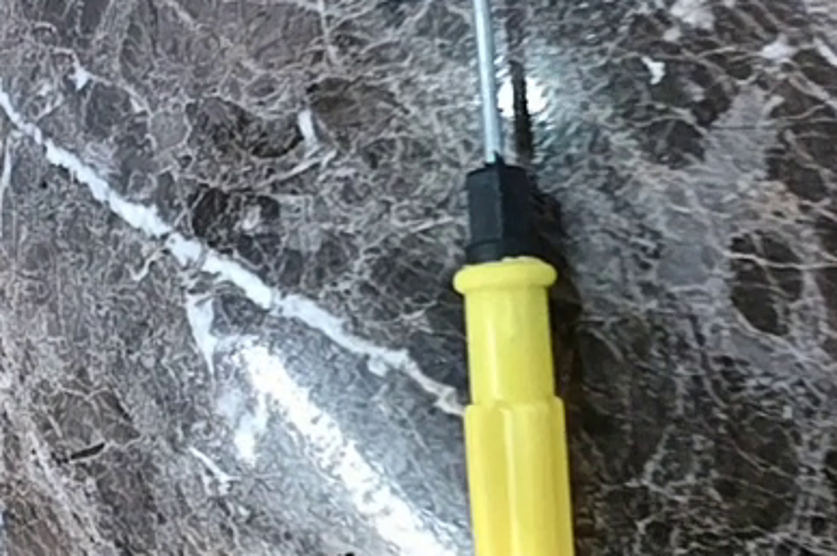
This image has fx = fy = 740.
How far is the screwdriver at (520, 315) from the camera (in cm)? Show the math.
True span ~ 1.5 cm
Endpoints: (467, 319), (549, 313)
Span in the image = sqrt((549 - 467)**2 + (319 - 313)**2) = 82 px
Distance from the camera = focal length * true span / span in the image = 740 * 1.5 / 82 = 13.5 cm
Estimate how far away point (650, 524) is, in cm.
13.3
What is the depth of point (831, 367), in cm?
12.8
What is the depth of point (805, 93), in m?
0.137
